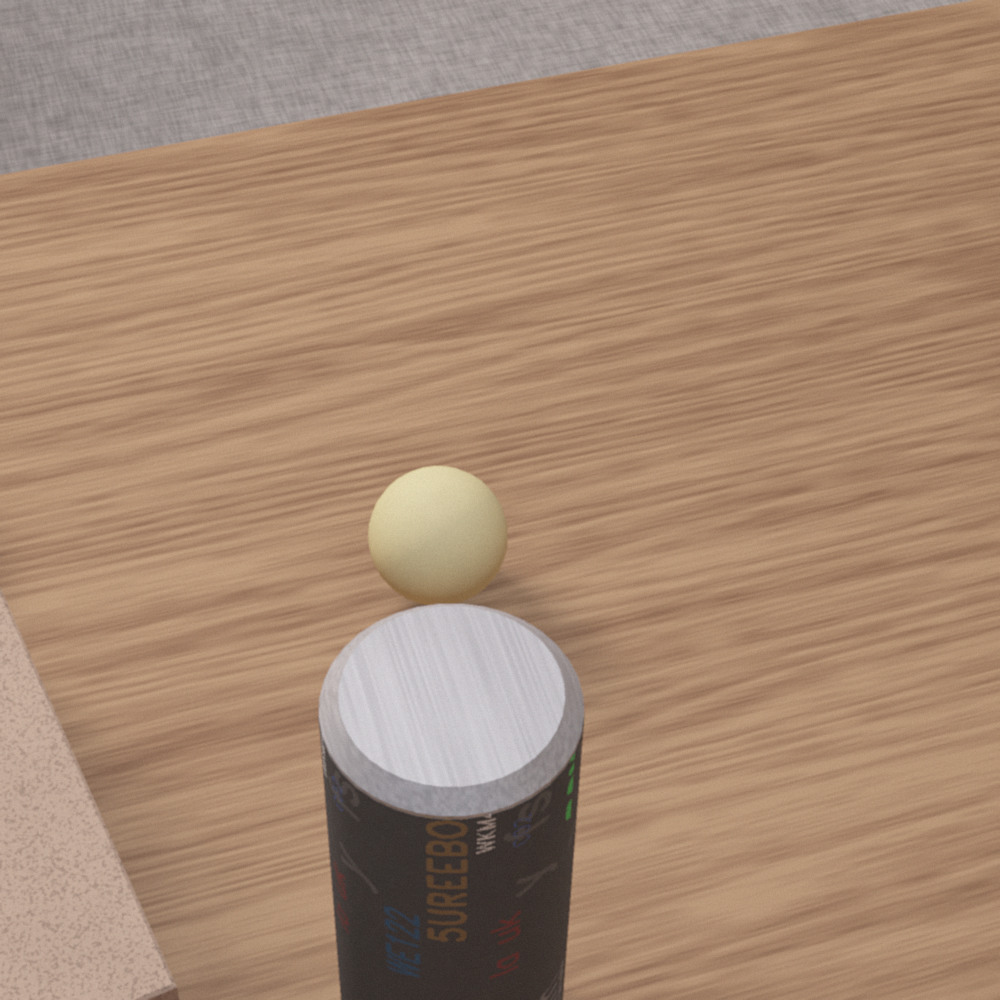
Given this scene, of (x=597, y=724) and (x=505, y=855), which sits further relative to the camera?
(x=597, y=724)

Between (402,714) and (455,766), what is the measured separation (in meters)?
0.016

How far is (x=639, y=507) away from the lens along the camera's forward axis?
2.072 ft

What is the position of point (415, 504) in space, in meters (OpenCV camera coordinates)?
(-0.023, 0.001, 0.579)

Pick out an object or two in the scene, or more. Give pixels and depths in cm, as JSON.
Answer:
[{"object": "can", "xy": [451, 806], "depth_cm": 39.9}]

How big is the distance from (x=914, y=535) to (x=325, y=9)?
1.712m

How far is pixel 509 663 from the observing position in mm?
420

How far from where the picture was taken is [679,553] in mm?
619

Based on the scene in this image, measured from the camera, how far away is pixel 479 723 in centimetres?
40.9

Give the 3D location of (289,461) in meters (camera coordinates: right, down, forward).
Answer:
(-0.065, -0.012, 0.642)

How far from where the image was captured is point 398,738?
1.334 feet

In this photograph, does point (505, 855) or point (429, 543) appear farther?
point (429, 543)

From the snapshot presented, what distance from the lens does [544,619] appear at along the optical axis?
601 mm

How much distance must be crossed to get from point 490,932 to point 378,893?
2.5cm

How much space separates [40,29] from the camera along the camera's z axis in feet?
7.185

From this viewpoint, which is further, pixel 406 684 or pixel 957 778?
pixel 957 778

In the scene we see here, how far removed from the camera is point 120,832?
55.0 centimetres

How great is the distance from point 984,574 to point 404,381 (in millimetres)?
190
